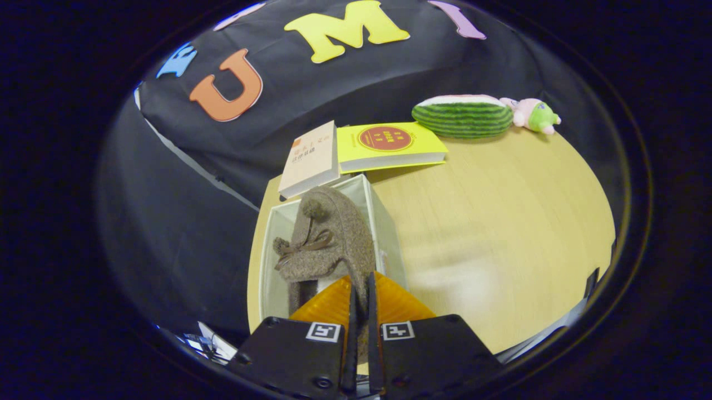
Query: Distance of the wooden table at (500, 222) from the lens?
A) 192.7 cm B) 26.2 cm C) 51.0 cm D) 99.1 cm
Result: B
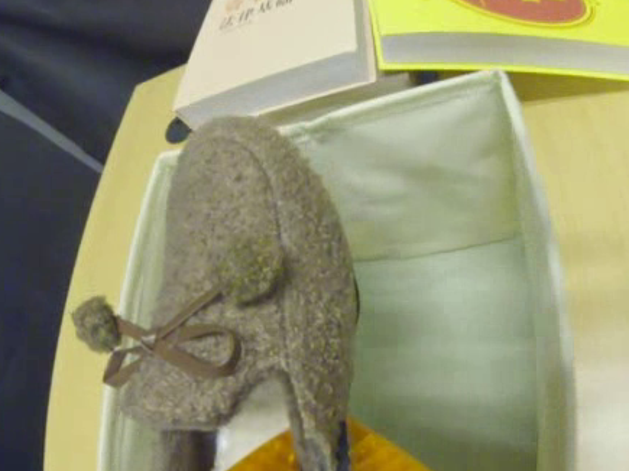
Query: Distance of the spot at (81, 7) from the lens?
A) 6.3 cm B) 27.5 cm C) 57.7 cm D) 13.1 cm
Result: C
